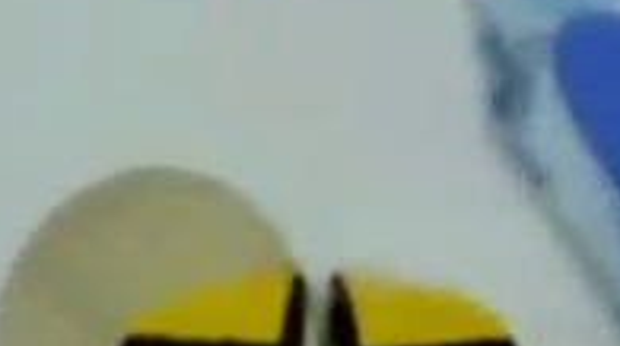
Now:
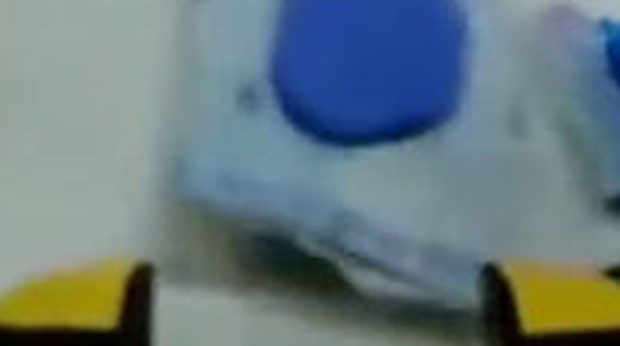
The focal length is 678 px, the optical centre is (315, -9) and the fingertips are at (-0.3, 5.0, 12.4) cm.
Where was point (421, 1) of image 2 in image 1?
out of view
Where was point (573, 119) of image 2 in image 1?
out of view
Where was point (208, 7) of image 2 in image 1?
[553, 187]
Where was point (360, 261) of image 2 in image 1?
out of view
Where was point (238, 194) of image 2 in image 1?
out of view
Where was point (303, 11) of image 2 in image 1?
[604, 129]
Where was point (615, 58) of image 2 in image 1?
out of view
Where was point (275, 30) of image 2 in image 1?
[600, 161]
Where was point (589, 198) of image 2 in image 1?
out of view
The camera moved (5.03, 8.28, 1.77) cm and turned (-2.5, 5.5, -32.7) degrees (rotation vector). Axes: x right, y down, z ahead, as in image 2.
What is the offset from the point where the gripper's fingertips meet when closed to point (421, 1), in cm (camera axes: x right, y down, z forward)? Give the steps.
Match in image 1: out of view, so can't triangulate
Depth by eye ≈ 25.9 cm
Right of the camera = (x - centre x) · depth / focal length = (421 - 315) · 25.9 / 678 = 4.0 cm
Down from the camera = (y - centre y) · depth / focal length = (1 - (-9)) · 25.9 / 678 = 0.4 cm
From the fingertips = (right, down, depth) - fingertips = (4.0, 0.4, 25.9) - (-0.3, 5.0, 12.4) = (4.3, -4.6, 13.5) cm
Between the fingers? no
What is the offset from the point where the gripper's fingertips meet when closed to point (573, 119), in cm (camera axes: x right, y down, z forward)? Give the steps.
Match in image 1: out of view, so can't triangulate
Depth by eye ≈ 26.0 cm
Right of the camera ≈ 10.6 cm
Down from the camera ≈ 5.2 cm
From the fingertips = (right, down, depth) - fingertips = (10.6, 5.2, 26.0) - (-0.3, 5.0, 12.4) = (10.9, 0.2, 13.6) cm
Between the fingers? no
